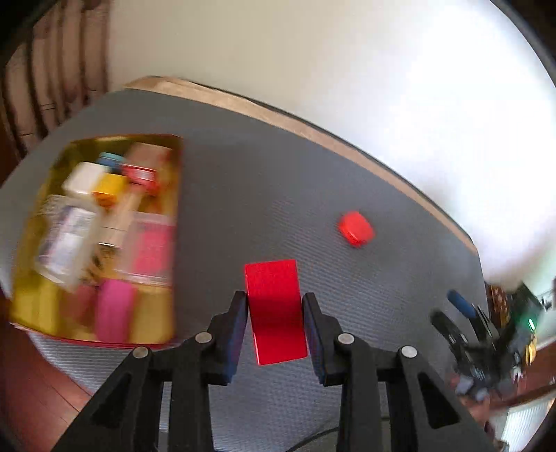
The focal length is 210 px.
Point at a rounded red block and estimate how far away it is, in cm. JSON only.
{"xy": [356, 228], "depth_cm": 28.2}
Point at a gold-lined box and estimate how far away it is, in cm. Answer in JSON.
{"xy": [166, 333], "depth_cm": 16.2}
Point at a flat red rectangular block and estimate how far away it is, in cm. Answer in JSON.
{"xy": [275, 309], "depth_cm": 11.2}
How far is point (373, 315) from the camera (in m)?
0.25
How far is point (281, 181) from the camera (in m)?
0.31
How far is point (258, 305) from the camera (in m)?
0.11
